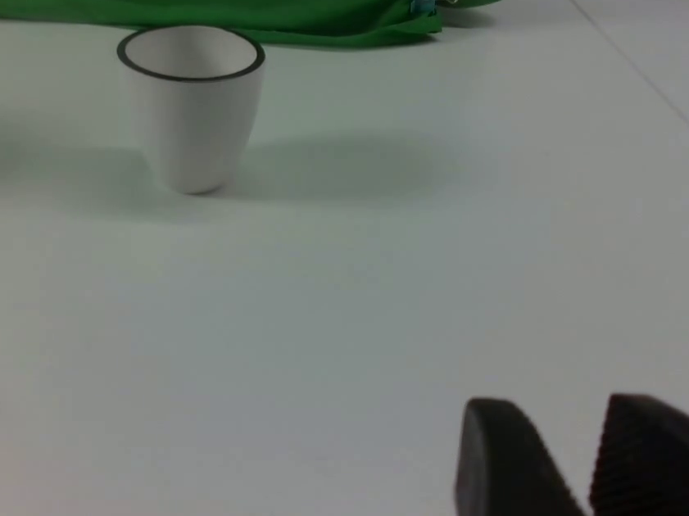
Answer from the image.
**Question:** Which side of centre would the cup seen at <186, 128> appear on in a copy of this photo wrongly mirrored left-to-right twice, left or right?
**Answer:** left

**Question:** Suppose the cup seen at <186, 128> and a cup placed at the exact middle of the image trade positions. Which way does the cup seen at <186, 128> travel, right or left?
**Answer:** right

